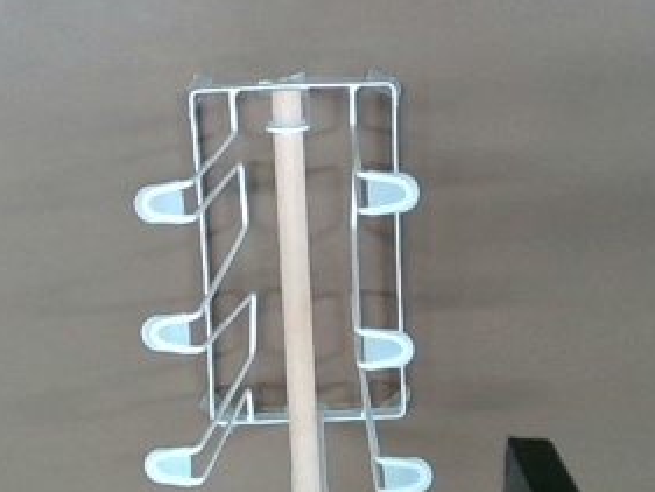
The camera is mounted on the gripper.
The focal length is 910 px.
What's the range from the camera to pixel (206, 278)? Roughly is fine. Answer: Approximately 61 centimetres.
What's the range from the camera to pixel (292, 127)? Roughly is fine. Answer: Approximately 41 centimetres.
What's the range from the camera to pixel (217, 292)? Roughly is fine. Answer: Approximately 62 centimetres.
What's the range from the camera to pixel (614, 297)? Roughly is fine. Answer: Approximately 62 centimetres.
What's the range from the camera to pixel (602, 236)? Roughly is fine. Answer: Approximately 61 centimetres.
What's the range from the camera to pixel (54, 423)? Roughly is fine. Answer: Approximately 64 centimetres.
